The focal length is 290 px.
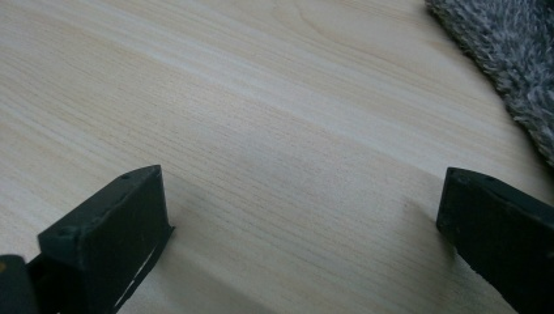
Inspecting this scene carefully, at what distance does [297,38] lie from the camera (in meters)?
0.139

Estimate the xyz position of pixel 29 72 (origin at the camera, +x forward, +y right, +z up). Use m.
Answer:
(0.128, -0.112, 0.038)

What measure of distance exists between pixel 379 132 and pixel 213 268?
8.0cm

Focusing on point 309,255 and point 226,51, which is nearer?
point 309,255

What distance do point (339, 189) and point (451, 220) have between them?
0.118 feet

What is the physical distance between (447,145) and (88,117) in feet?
0.481

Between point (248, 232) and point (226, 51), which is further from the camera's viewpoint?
point (226, 51)

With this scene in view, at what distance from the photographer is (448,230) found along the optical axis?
0.285 feet

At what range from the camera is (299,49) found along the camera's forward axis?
136 millimetres

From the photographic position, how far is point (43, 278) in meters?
0.048

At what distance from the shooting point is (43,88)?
0.124m

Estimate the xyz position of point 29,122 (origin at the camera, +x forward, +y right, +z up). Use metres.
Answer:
(0.116, -0.101, 0.014)

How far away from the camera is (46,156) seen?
0.357ft

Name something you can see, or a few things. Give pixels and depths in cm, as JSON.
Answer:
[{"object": "cloth", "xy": [510, 59], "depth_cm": 11.8}]

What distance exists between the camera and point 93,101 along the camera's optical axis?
0.121 meters

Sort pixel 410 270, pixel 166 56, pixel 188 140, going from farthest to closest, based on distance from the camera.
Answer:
pixel 166 56 > pixel 188 140 > pixel 410 270

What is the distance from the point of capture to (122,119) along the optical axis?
117 millimetres

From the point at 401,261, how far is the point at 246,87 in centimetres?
9.0
